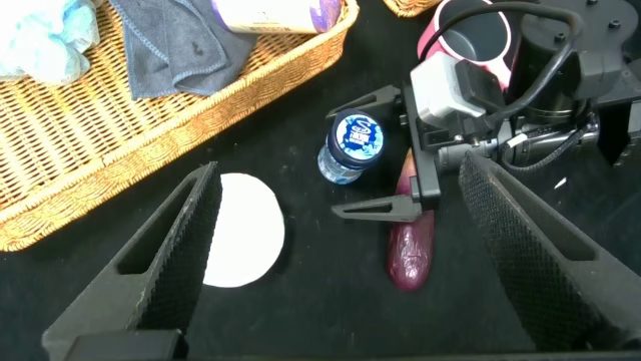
<question>From this vantage point, how far off is the spot at 98,261?</question>
<answer>29.3 cm</answer>
<question>Distance of the spot at 266,105 from camera < 15 cm?</question>
<answer>no</answer>
<question>From where this photo was taken, how far away is the spot at 385,227?</question>
<answer>33.2 cm</answer>
<question>How far into the scene is the spot at 331,277, counting from the camera?</question>
<answer>31.4 cm</answer>
